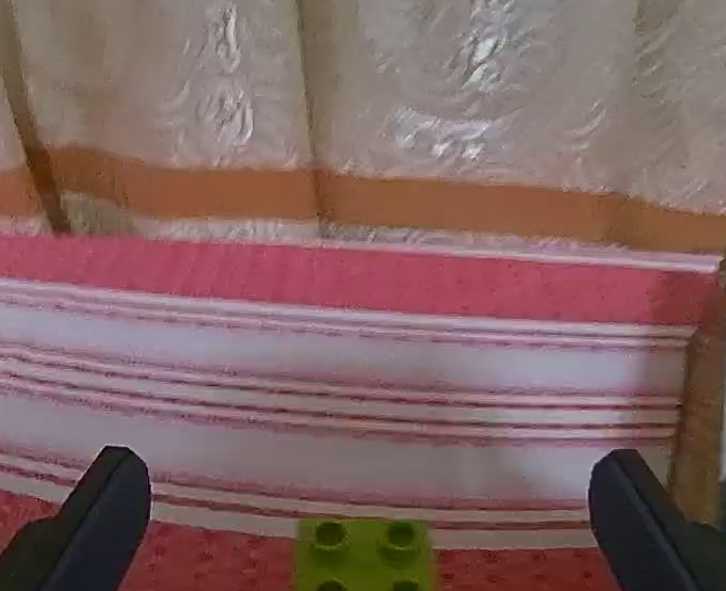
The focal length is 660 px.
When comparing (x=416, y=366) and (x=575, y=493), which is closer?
(x=575, y=493)

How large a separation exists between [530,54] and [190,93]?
6.27 inches

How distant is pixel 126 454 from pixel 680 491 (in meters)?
0.164

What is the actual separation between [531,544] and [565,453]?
1.69 inches

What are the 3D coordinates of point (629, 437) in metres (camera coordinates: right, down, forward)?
(0.099, 0.053, 0.225)

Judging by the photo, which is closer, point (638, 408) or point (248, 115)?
point (638, 408)

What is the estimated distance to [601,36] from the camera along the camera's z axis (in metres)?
0.273

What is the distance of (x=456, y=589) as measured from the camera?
0.173 metres

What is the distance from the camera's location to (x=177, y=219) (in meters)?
0.331

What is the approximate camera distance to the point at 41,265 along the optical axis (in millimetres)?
301

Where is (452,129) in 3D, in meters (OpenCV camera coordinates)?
(0.043, -0.080, 0.308)

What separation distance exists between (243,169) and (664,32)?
0.732ft

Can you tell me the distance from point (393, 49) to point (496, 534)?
0.694 ft

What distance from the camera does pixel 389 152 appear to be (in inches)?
12.49

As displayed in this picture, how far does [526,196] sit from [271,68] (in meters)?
0.144

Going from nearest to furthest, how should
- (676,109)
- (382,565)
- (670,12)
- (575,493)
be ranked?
1. (382,565)
2. (575,493)
3. (670,12)
4. (676,109)

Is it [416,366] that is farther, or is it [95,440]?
[416,366]

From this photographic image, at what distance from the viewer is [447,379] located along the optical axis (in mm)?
250

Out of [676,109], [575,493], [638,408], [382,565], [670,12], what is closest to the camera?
[382,565]

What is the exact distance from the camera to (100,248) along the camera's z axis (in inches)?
12.47

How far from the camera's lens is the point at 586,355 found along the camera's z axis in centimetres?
26.5

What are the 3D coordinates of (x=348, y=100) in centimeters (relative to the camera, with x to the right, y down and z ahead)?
(-0.7, -9.2, 30.3)

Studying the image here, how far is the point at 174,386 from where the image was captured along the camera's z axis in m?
0.238
